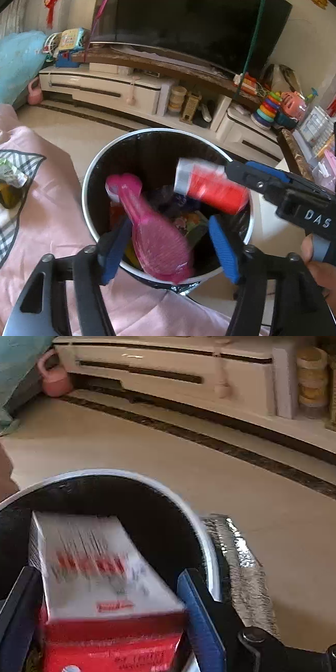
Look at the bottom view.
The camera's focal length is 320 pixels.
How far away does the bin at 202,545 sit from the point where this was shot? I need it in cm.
I'd estimate 15.6cm.
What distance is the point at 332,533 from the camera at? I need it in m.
Approximately 0.672m.
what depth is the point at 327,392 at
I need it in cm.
It's about 72.6cm away.
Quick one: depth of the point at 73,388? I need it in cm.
146.8cm or so.
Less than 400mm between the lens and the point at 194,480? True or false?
False
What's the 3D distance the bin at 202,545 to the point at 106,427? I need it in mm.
It comes to 1093mm.
